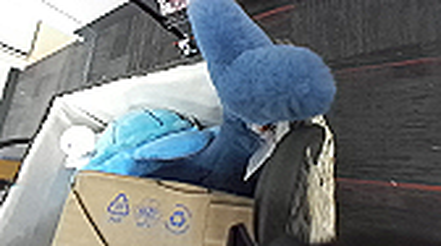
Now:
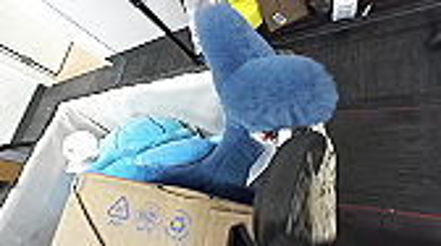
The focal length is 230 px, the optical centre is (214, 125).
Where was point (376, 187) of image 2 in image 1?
[376, 157]
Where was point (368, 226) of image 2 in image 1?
[367, 202]
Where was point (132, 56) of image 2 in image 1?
[101, 27]
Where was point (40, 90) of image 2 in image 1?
[14, 74]
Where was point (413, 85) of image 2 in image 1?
[422, 31]
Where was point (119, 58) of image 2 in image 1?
[88, 31]
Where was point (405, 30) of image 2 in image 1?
out of view
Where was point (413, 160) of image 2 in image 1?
[420, 124]
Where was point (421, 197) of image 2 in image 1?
[429, 166]
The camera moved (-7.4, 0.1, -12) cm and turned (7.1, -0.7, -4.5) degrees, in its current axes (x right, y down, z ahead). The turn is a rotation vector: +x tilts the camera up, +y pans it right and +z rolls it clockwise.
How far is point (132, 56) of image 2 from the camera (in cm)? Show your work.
Same point in image 1: (101, 27)
Lens distortion: small
With the camera's turn undone = (101, 27) rotated by (-7.1, 0.7, 4.5) degrees = (116, 52)
Disparity in x = 116 - 132 = -16 px
Pixels from centre = 116 - 214 = -98 px
Depth = (focal length · move right - pixels from centre · move ahead) / disparity = (230 · (-7.4) - (-98) · (-12)) / (-16) = (-1702 - 1176) / (-16) = -2878 / (-16) = 179.9 cm
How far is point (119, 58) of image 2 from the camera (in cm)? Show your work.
Same point in image 1: (88, 31)
Lens distortion: small
With the camera's turn undone = (88, 31) rotated by (-7.1, 0.7, 4.5) degrees = (103, 54)
Disparity in x = 103 - 119 = -16 px
Pixels from centre = 103 - 214 = -111 px
Depth = (focal length · move right - pixels from centre · move ahead) / disparity = (230 · (-7.4) - (-111) · (-12)) / (-16) = (-1702 - 1332) / (-16) = -3034 / (-16) = 189.6 cm
